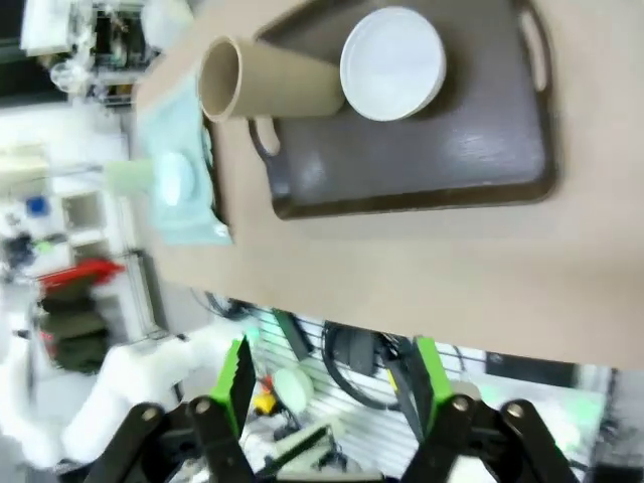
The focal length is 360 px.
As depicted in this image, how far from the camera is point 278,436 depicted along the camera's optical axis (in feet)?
3.167

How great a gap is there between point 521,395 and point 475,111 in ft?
1.377

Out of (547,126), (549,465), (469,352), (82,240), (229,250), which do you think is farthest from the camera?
(82,240)

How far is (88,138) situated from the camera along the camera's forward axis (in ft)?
10.377

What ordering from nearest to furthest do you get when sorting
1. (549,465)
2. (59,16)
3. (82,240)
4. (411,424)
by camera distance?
(549,465), (411,424), (59,16), (82,240)

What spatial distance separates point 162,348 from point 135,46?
8.382ft

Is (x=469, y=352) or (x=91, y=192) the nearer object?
(x=469, y=352)

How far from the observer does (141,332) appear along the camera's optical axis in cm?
394.7

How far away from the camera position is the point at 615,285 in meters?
0.259

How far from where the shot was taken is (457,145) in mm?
344

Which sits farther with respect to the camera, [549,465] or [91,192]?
[91,192]

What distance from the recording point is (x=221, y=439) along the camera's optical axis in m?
0.086

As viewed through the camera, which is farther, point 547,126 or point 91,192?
point 91,192

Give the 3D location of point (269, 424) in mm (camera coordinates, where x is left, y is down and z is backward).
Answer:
(157, 506, -968)

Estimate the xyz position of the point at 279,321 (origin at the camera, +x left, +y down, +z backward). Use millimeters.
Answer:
(106, 174, -863)

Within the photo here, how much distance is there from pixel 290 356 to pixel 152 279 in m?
3.375

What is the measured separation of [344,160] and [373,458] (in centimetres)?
68.3

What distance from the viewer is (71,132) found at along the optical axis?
3.007 metres

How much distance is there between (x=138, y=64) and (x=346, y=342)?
2.813m

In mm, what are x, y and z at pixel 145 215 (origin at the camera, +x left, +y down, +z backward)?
(1889, -349, -3563)

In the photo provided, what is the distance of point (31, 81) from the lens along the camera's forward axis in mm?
2498

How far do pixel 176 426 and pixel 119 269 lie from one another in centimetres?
417.6

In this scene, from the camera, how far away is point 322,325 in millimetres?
786
